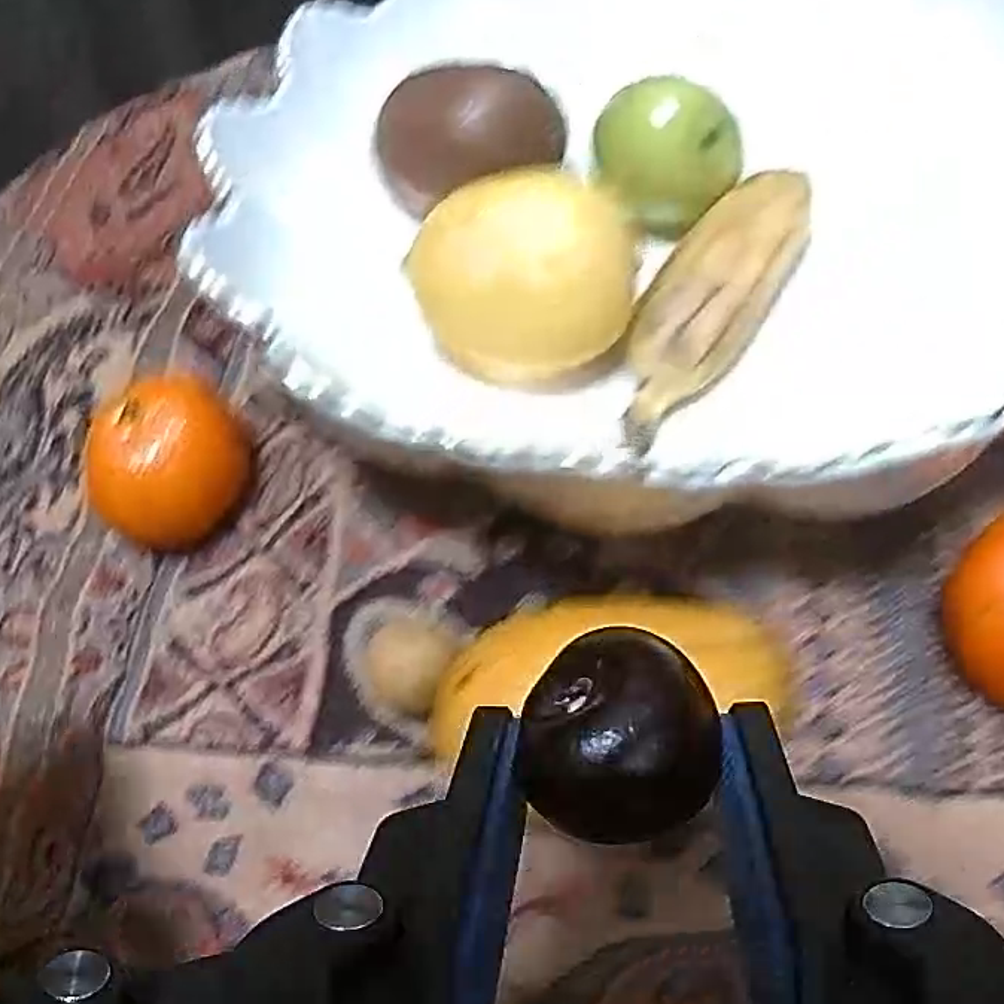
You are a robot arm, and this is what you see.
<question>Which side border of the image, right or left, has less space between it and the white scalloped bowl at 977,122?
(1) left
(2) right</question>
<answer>2</answer>
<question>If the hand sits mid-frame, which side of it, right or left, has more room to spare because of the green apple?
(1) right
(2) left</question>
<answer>2</answer>
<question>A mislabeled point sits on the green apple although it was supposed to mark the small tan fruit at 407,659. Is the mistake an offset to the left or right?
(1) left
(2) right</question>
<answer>2</answer>
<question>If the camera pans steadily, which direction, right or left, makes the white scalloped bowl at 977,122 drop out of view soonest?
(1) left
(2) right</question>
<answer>1</answer>
